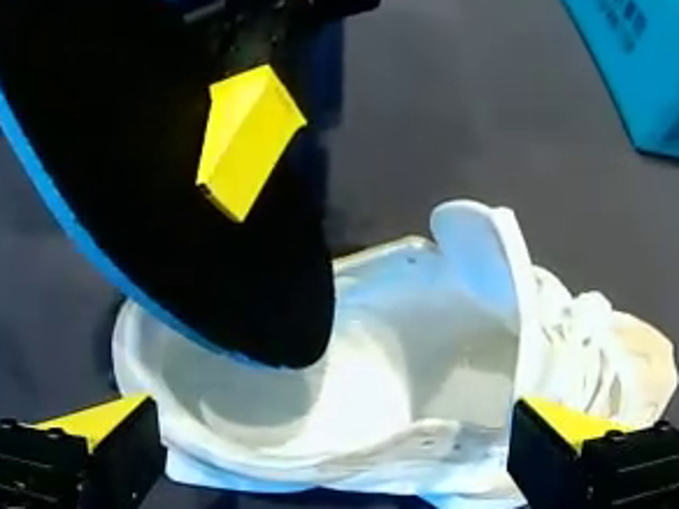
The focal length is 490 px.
Estimate, in the real 3D scene, the distance from pixel column 522, row 94 to pixel column 487, row 22. (Unit: cm) Digits only. -> 11.6
Are the camera and pixel column 522, row 94 separated by more than 90 centimeters? Write 1 for yes and 0 for no. -> 0
Next, the distance between pixel column 424, row 161 and pixel column 242, row 45. (Unit: cm) Digits only. -> 22.7
distance from camera to pixel column 424, row 161 in cm? Digits only. -> 35.3
At what distance from the camera does pixel column 635, row 49 appear in cm? Digits only. -> 36.4
How much distance separates the camera from pixel column 417, row 163 in cm? Digits only. -> 35.2
Which has the larger depth value, pixel column 487, row 22 or pixel column 242, row 45? -> pixel column 487, row 22
is the camera less than 20 centimeters away from pixel column 194, row 152
Write 1 for yes and 0 for no. -> 1
